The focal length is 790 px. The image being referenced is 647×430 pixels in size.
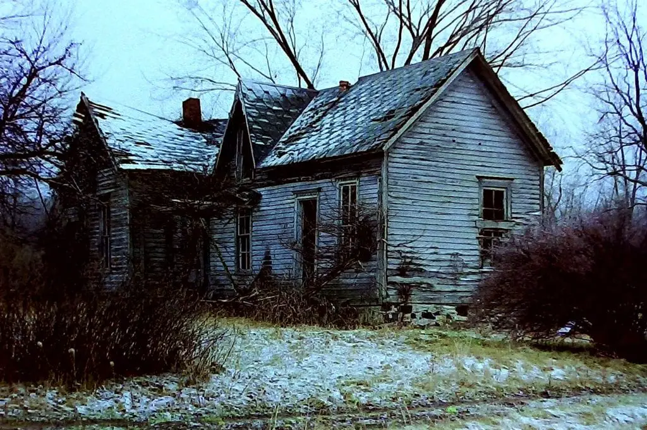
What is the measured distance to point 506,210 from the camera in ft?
65.8

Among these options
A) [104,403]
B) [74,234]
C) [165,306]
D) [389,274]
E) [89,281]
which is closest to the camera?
[104,403]

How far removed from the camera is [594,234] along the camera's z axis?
41.7 feet

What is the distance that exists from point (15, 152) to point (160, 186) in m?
10.3

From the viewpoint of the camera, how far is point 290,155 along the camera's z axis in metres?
20.8

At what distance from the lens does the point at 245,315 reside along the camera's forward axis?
60.6ft

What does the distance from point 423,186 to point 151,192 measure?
749 cm

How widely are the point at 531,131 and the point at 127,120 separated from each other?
13224 millimetres

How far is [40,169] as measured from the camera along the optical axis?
1205 centimetres

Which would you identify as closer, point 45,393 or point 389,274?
point 45,393

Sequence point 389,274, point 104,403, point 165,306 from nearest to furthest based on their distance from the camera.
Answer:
point 104,403 < point 165,306 < point 389,274

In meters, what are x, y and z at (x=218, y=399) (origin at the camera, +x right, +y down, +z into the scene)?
(-1.19, 2.11, 8.97)

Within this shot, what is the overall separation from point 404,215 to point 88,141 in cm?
757

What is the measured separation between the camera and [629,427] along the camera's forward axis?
8.30m

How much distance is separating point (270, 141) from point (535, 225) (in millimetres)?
9325

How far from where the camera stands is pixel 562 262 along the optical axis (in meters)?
13.1

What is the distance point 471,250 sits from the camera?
63.8 ft

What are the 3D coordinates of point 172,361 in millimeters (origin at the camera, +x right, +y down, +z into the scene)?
(-1952, 1887, 10156)

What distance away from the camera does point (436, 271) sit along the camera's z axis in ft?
61.8

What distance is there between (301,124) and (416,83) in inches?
163

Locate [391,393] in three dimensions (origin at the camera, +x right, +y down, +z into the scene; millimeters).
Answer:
(838, 2194, 9711)

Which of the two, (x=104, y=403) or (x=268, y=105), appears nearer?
(x=104, y=403)
